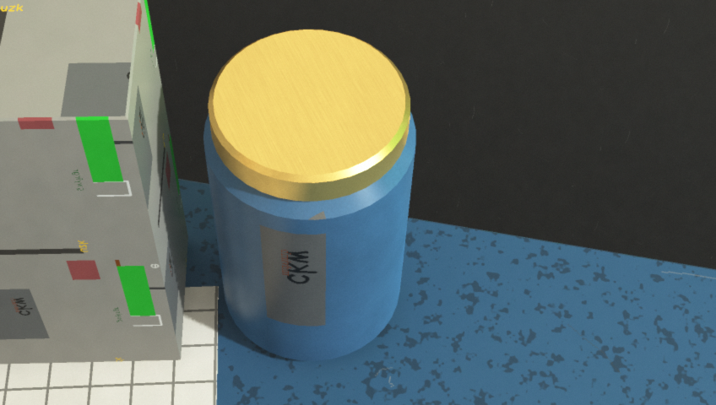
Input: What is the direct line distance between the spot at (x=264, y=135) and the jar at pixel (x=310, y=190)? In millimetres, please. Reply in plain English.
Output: Close to 26 millimeters.
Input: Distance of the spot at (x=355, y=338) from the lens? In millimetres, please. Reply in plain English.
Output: The depth is 482 millimeters.
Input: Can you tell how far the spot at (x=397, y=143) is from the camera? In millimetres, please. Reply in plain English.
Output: 398 millimeters, roughly.
